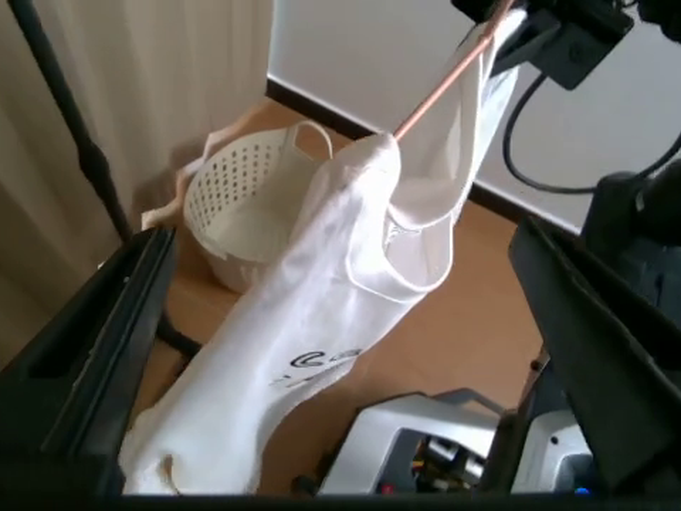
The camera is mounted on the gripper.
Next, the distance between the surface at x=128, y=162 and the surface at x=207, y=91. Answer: 33 cm
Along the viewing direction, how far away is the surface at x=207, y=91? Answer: 130 cm
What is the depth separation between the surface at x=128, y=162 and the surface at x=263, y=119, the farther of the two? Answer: 55 cm
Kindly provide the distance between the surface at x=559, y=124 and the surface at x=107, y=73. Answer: 113 cm
